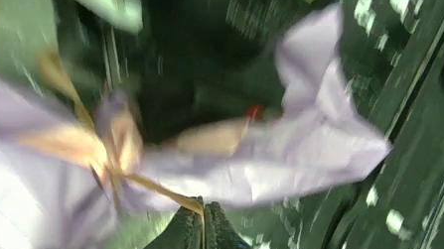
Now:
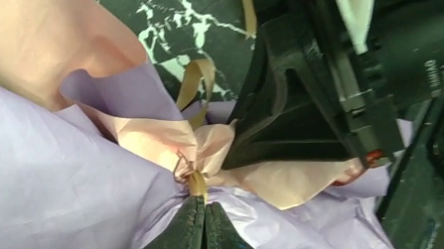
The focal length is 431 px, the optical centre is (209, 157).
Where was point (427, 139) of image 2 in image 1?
[441, 69]
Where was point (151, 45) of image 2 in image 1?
hidden
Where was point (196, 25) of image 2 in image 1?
out of view
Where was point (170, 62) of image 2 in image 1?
hidden
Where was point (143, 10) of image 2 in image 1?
out of view
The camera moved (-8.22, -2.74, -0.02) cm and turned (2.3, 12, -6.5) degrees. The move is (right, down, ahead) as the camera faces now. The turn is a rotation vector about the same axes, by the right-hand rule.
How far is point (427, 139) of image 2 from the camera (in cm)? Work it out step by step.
In image 1: (441, 69)
Lens distortion: small
With the camera's turn undone = (441, 69) rotated by (-2.3, -12, 6.5) degrees = (341, 113)
Shift in x = 341 - 427 = -86 px
Pixels from centre = 341 - 209 = 132 px
Depth = (focal length * move right - pixels from centre * move ahead) / shift = (431 * (-8.22) - 132 * (-0.02)) / (-86) = (-3542.82 - (-2.64)) / (-86) = -3540.18 / (-86) = 41.2 cm
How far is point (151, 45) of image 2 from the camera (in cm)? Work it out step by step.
In image 1: hidden, so can't triangulate
Depth by eye: about 25.3 cm
